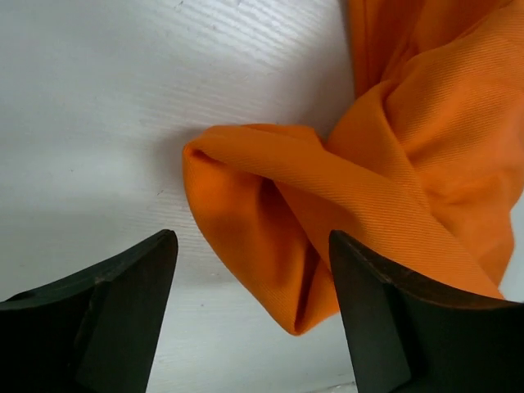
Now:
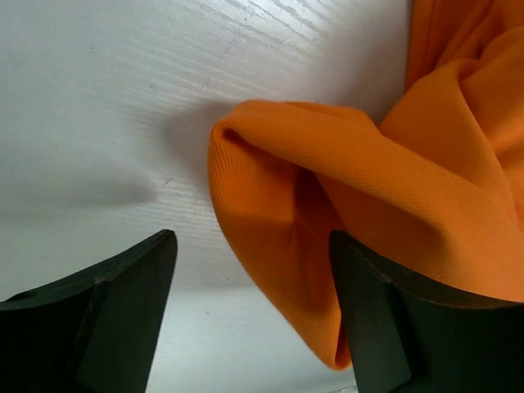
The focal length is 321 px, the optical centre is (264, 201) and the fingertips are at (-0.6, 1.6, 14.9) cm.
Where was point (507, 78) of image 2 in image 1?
[412, 96]
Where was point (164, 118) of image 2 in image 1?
[152, 144]
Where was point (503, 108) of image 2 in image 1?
[411, 119]
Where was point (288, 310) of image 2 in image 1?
[256, 289]
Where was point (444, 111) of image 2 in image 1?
[370, 124]
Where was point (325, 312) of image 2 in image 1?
[283, 286]
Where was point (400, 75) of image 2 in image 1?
[350, 95]
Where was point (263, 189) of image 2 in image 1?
[230, 195]
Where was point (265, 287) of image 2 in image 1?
[237, 273]
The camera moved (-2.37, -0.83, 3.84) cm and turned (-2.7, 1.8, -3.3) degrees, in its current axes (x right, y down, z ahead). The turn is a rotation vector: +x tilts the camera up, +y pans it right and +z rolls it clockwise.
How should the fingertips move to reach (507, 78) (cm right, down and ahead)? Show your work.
Same point in image 1: (412, 96)
Lens distortion: small
Without the rotation = (412, 96) rotated by (2.7, -1.8, 3.3) degrees = (408, 89)
Parallax in x = 408 - 507 = -99 px
Pixels from centre = 408 - 264 = 144 px
Depth = (focal length · move right - pixels from centre · move ahead) / parallax = (321 · (-2.37) - 144 · 3.84) / (-99) = (-760.77 - 552.96) / (-99) = -1313.73 / (-99) = 13.3 cm
Right of the camera = (x - centre x) · depth / focal length = (507 - 264) · 13.3 / 321 = 10.1 cm
Down from the camera = (y - centre y) · depth / focal length = (78 - 201) · 13.3 / 321 = -5.1 cm
Offset = (right, down, depth) - fingertips = (10.1, -5.1, 13.3) - (-0.6, 1.6, 14.9) = (10.7, -6.7, -1.6) cm
Between the fingers? no
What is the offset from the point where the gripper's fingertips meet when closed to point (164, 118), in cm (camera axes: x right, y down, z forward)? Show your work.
Same point in image 1: (152, 144)
Lens distortion: small
Without the rotation = (152, 144) rotated by (2.7, -1.8, 3.3) degrees = (143, 121)
Parallax in x = 143 - 164 = -21 px
Pixels from centre = 143 - 264 = -121 px
Depth = (focal length · move right - pixels from centre · move ahead) / parallax = (321 · (-2.37) - (-121) · 3.84) / (-21) = (-760.77 - (-464.64)) / (-21) = -296.13 / (-21) = 14.1 cm
Right of the camera = (x - centre x) · depth / focal length = (164 - 264) · 14.1 / 321 = -4.4 cm
Down from the camera = (y - centre y) · depth / focal length = (118 - 201) · 14.1 / 321 = -3.6 cm
Offset = (right, down, depth) - fingertips = (-4.4, -3.6, 14.1) - (-0.6, 1.6, 14.9) = (-3.8, -5.2, -0.8) cm
Between the fingers? no
